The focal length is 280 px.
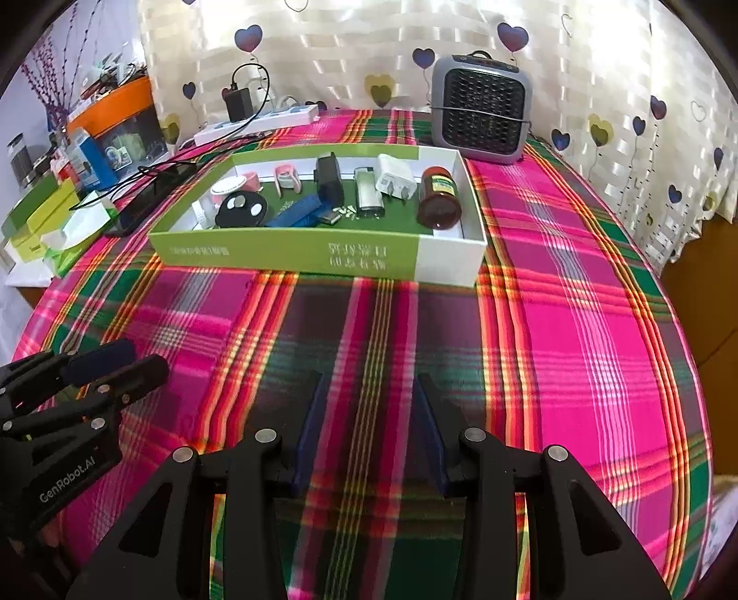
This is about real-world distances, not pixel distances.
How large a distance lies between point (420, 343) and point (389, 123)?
1.353ft

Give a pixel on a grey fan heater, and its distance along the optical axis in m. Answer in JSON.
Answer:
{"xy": [482, 111], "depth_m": 0.239}

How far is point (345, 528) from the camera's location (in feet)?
0.297

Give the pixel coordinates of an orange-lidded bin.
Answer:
[116,120]

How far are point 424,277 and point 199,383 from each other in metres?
0.142

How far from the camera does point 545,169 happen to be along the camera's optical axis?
0.298 m

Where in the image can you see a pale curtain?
(351, 51)

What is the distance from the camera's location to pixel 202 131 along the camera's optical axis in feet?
1.394

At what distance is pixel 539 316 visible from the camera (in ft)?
0.493

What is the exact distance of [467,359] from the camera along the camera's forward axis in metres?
0.137

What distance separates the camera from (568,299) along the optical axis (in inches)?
6.18

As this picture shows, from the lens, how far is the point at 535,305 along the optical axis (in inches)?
6.13

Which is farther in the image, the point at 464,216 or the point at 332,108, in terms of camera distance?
the point at 332,108

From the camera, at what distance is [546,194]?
0.809 feet

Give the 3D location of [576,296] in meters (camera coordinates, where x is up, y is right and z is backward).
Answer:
(0.009, 0.146, -0.159)

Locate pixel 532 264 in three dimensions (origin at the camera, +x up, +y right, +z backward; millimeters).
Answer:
(33, 119, -178)

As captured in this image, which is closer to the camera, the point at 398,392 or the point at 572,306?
the point at 398,392

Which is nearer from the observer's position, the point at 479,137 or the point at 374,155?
the point at 374,155

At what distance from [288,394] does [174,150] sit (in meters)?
0.629

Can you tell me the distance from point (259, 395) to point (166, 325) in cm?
9.2
